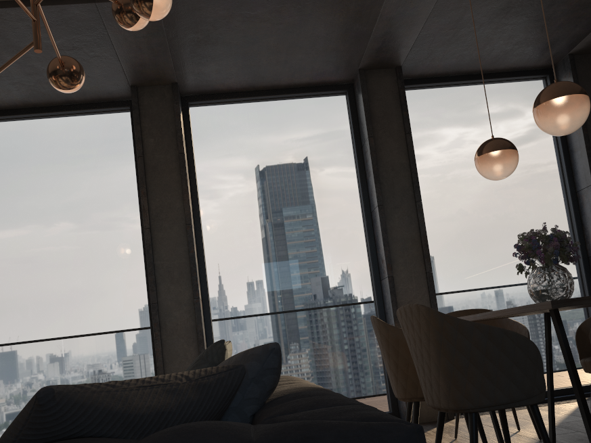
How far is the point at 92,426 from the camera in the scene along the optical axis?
104 centimetres

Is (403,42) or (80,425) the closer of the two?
(80,425)

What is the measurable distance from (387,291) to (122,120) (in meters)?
2.71

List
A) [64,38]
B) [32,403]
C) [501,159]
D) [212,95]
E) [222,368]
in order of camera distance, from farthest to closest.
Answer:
1. [212,95]
2. [64,38]
3. [501,159]
4. [222,368]
5. [32,403]

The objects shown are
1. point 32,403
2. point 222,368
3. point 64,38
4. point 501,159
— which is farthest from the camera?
point 64,38

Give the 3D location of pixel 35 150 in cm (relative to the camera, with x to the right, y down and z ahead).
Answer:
(-220, -59, 516)

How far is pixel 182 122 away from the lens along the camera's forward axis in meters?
5.13

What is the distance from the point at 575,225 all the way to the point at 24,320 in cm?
483

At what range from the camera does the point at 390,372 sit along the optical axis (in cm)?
297

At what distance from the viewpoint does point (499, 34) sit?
4.95 meters

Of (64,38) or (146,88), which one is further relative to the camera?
(146,88)

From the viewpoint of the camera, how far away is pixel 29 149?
203 inches

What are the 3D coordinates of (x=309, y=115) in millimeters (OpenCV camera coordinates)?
(122, -940, 5441)

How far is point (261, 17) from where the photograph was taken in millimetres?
4297

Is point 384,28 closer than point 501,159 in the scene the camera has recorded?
No

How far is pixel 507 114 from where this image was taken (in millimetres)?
5609

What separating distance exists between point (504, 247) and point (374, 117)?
1.65 metres

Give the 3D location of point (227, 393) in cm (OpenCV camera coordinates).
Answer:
(-15, 39, 132)

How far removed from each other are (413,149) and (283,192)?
3.83ft

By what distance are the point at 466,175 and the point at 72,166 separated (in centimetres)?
345

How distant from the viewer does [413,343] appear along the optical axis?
97.0 inches

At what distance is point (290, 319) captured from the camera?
16.5 feet

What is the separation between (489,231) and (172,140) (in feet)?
9.40
